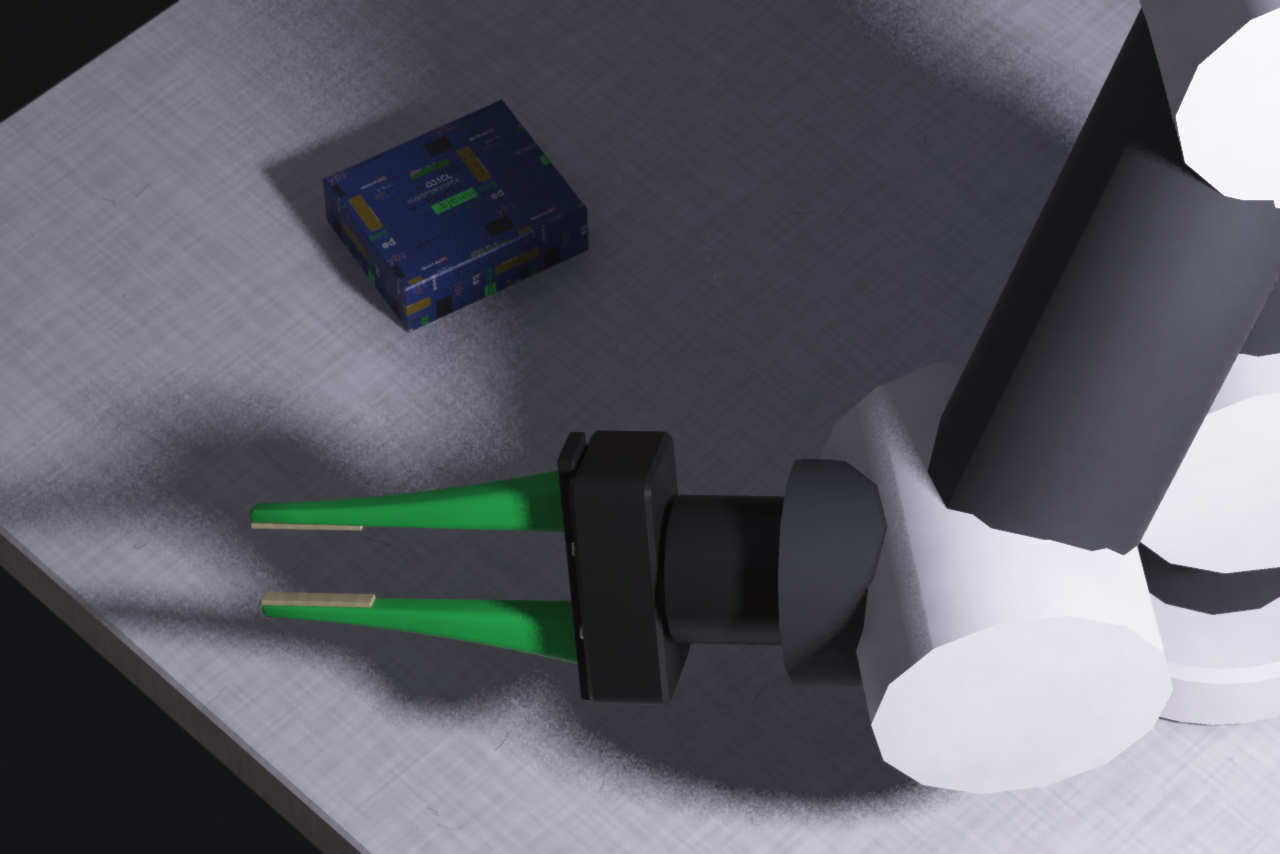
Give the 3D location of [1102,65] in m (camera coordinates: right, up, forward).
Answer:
(0.197, 0.154, 1.919)

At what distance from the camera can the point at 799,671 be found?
62.75 inches

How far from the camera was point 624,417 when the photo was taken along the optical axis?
180.5cm

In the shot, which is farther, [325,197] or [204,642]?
[325,197]

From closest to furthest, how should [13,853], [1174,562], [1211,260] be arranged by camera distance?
[1211,260] → [1174,562] → [13,853]

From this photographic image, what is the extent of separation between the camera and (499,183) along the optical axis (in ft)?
6.054

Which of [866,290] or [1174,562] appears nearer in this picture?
[1174,562]

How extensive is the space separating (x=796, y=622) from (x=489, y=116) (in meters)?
0.371

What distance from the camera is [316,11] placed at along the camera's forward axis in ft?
6.379

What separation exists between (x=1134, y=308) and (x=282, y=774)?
39.9cm

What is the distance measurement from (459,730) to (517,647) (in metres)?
0.082

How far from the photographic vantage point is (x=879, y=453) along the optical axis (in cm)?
158.7

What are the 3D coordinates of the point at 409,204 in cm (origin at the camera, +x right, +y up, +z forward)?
(-9.4, 9.1, 183.9)

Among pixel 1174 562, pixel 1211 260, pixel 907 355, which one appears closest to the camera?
pixel 1211 260

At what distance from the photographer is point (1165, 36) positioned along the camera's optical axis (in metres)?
1.454

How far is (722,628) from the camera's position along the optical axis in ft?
5.258

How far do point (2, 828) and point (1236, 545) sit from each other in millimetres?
1111

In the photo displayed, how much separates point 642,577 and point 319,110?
0.386m

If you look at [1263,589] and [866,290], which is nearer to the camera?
[1263,589]

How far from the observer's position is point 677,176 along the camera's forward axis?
74.15 inches

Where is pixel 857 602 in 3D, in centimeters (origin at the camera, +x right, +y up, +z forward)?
(7.6, -6.1, 157.1)

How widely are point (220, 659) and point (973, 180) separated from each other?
38.6 centimetres

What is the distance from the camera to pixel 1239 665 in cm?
168.4
